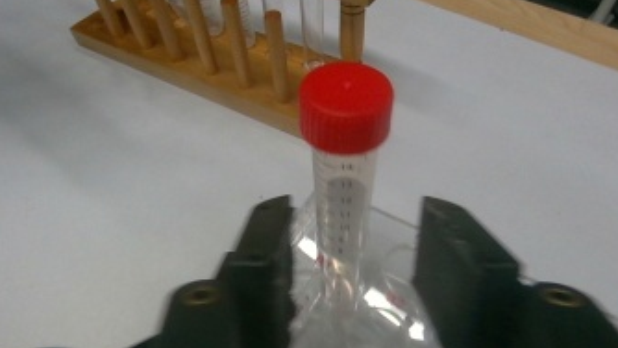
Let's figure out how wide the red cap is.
1.9cm.
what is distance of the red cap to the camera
8.6cm.
